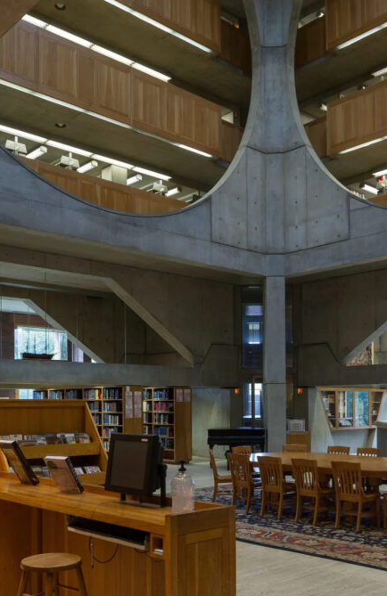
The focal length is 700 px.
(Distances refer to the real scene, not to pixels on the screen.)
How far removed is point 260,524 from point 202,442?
9928mm

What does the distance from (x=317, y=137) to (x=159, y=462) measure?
13617mm

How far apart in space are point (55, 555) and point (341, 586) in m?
3.11

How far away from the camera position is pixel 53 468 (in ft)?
15.9

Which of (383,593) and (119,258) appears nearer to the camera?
(383,593)

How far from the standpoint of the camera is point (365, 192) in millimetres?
20413

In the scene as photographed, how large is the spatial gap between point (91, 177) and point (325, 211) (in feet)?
16.0

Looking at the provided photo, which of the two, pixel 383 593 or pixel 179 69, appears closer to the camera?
pixel 383 593

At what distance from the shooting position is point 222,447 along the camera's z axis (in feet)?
60.8

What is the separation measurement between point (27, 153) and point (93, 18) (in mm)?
4382

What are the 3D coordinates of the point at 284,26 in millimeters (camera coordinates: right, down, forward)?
(2034, -6047, 15324)

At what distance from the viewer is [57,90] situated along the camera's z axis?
12.9 metres

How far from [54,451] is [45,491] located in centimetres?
110

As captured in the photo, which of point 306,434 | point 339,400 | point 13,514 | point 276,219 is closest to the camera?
point 13,514

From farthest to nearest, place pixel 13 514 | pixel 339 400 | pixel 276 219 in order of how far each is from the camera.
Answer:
1. pixel 339 400
2. pixel 276 219
3. pixel 13 514

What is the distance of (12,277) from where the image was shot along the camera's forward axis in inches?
651

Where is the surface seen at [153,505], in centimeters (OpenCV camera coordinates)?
(-24, 125, 434)

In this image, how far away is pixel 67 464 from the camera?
4.75 metres

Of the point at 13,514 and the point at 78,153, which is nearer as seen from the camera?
the point at 13,514

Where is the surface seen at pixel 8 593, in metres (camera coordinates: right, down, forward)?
(-1.35, 2.15, 5.25)

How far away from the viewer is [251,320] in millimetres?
18268

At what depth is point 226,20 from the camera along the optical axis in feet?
59.9

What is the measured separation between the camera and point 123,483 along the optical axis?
4392 mm
